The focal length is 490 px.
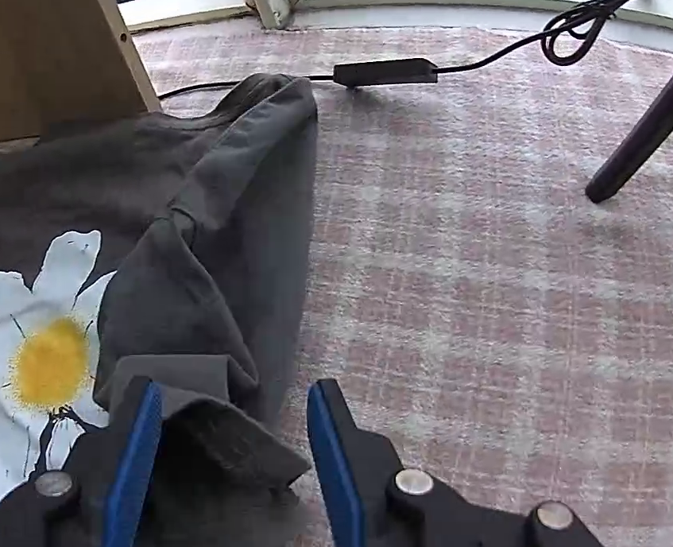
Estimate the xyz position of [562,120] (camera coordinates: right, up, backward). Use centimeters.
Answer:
(13.2, 8.3, -24.7)

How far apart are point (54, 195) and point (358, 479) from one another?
12.00 inches

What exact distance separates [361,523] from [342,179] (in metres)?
0.203

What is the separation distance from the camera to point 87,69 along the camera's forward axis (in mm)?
284

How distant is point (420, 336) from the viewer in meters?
0.211

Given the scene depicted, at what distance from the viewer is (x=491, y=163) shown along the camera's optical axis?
0.243 m

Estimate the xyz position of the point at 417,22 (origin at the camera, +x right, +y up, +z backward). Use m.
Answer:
(0.063, 0.171, -0.304)

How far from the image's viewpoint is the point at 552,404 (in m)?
0.186

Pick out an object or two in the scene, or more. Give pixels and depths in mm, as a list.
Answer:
- pink checked cloth (548, 289): 208 mm

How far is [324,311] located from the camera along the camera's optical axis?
0.735 feet

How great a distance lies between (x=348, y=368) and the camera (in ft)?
0.688

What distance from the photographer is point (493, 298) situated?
0.212 metres

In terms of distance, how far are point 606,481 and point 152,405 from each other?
177mm

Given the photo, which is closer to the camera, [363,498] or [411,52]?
[363,498]

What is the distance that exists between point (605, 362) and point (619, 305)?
1.10 inches

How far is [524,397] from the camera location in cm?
19.0

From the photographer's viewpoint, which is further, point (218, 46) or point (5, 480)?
point (218, 46)
